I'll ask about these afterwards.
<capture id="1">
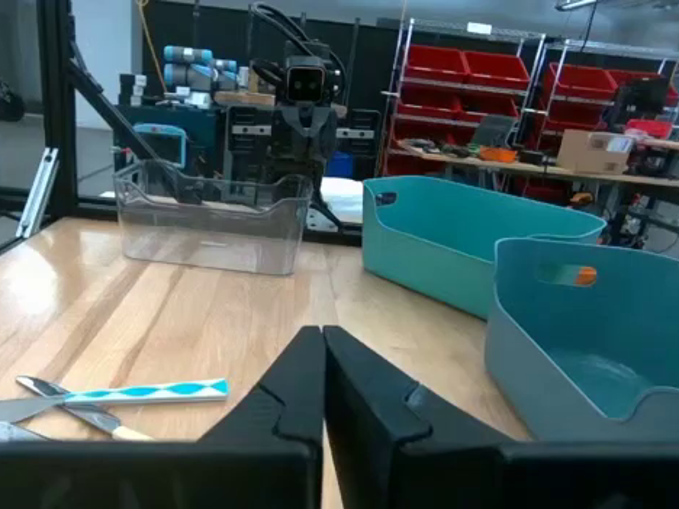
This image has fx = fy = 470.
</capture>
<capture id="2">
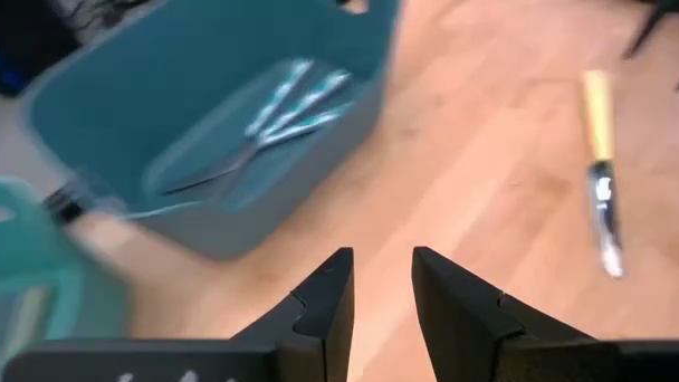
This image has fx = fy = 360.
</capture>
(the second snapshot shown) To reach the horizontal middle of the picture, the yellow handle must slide left.
